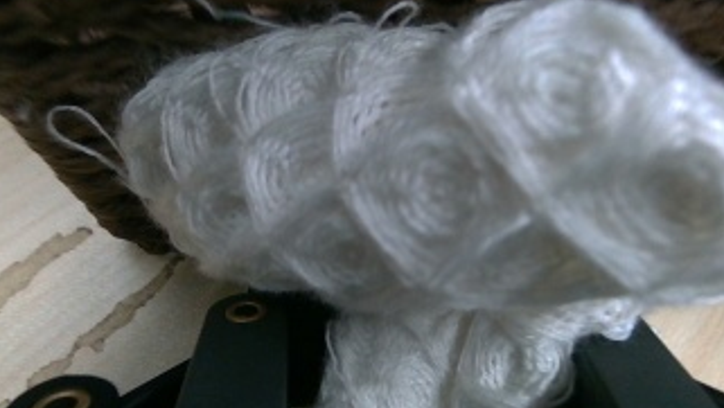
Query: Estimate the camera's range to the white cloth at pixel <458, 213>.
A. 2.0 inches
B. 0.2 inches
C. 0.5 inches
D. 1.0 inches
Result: A
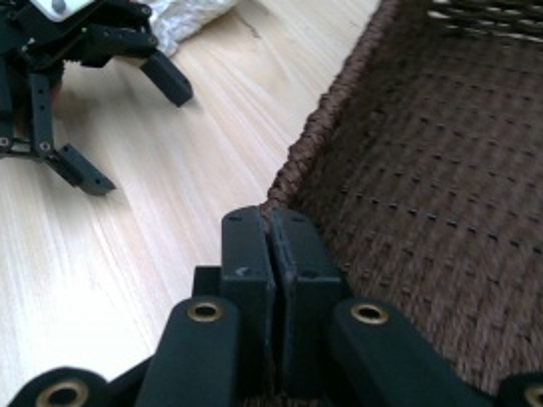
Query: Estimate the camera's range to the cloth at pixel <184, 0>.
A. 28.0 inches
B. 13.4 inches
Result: B
